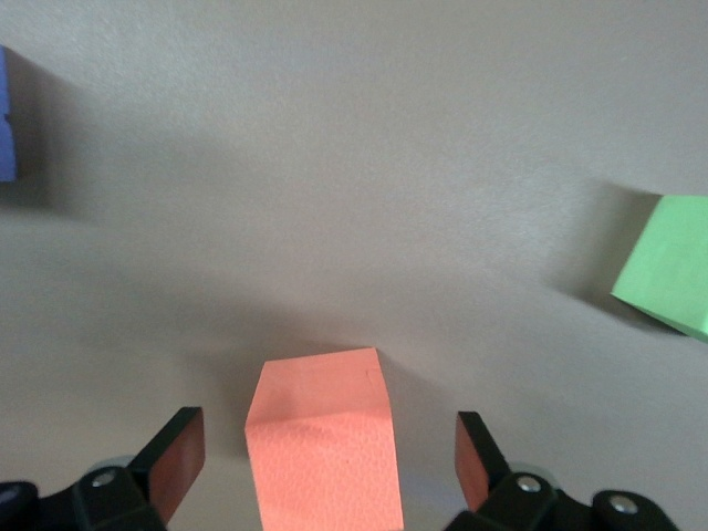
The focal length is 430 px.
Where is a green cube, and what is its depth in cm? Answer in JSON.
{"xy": [662, 281], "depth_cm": 20.2}
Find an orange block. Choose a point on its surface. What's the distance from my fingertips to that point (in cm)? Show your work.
Where the fingertips would meet: pixel (330, 432), depth ≈ 16.4 cm
Orange block: pixel (318, 423), depth ≈ 16.7 cm
Forward = object depth - fingertip depth = 16.7 - 16.4 = 0.3 cm
Right of the fingertips ≈ -0.5 cm
Down from the fingertips ≈ -0.3 cm
Straight-line distance = √(forward² + right² + down²) = √(0.3² + (-0.5)² + (-0.3)²) = 0.7 cm
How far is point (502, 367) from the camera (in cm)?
23.5
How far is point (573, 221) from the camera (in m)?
0.222
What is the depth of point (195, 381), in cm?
22.7
